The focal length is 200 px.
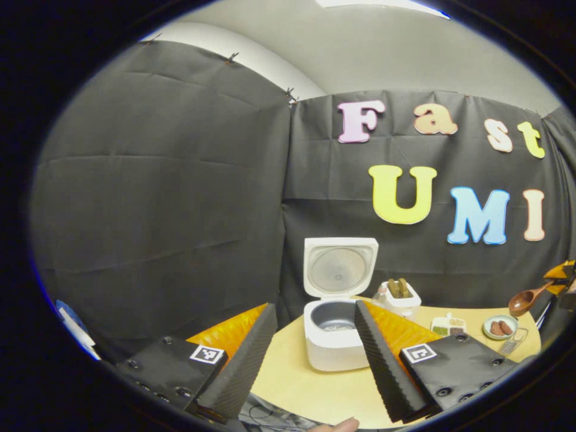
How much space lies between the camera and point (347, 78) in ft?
6.909

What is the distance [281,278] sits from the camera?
1.263 meters

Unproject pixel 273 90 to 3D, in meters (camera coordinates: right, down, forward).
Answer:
(-0.145, -1.003, 1.090)

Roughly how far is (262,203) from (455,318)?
1254 millimetres

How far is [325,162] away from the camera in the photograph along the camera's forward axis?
111.6 cm

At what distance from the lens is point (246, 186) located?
1005 millimetres

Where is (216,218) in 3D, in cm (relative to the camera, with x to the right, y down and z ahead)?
(-33.7, 1.0, 86.2)

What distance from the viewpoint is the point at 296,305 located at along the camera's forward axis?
120.7cm

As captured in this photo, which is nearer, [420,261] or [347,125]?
[420,261]

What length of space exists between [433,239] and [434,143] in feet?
1.940

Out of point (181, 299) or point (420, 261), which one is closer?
point (181, 299)

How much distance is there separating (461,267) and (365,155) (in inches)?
35.45

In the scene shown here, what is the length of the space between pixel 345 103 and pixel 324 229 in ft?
3.191

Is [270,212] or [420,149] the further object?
[270,212]

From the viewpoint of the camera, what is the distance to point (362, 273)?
2.115 ft

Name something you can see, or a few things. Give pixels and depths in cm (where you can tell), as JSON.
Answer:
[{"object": "dark inner pot", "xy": [337, 318], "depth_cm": 64.5}, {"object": "white chopstick holder", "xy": [400, 300], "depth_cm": 58.2}, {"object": "wooden spoon", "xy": [526, 300]}, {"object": "white rice cooker", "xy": [333, 351], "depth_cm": 37.5}]

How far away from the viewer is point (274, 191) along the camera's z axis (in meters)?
1.184

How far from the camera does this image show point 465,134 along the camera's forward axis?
0.604m
